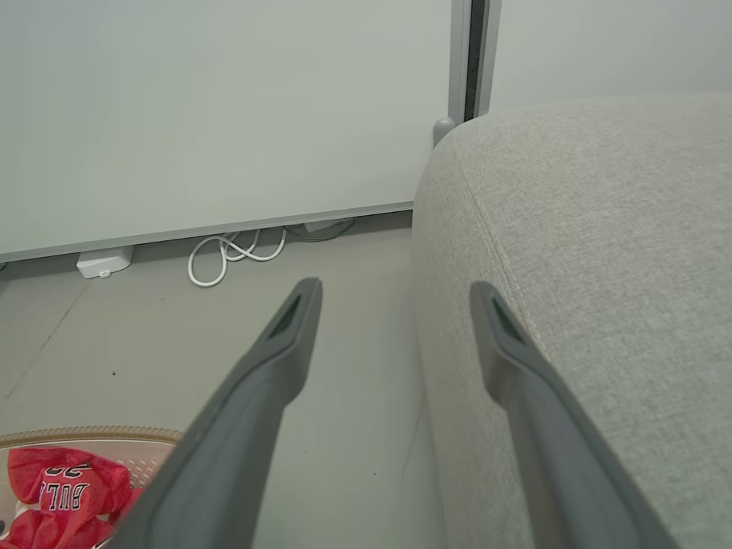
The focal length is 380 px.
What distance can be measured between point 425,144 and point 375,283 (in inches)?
10.60

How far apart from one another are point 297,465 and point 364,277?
1.128 ft

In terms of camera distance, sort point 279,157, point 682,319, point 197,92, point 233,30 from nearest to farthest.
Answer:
point 682,319 < point 233,30 < point 197,92 < point 279,157

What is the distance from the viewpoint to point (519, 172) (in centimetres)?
26.6

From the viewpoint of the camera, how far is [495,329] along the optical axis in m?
0.08

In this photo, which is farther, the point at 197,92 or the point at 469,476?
the point at 197,92

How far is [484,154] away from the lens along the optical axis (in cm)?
30.7

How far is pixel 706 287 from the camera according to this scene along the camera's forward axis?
6.06 inches

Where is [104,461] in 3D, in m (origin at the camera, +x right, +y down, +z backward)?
(-0.264, 0.190, -0.387)

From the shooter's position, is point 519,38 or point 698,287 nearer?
point 698,287

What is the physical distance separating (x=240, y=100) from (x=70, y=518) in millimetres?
562

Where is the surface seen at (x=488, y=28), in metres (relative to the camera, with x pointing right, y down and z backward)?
(0.186, -0.378, -0.544)

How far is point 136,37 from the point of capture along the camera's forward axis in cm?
53.1

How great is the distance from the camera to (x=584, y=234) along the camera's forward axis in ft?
0.66

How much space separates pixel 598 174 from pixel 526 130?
0.10m

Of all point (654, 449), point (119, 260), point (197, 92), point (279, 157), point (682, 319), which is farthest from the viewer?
point (119, 260)

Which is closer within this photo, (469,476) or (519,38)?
(469,476)

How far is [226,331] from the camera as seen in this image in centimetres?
65.0

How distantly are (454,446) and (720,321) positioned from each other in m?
0.15

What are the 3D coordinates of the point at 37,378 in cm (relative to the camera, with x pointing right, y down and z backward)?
(-52.9, 16.8, -62.1)

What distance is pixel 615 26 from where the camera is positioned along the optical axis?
536 millimetres

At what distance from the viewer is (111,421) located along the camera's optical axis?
0.55 meters

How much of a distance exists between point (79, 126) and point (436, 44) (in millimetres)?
577
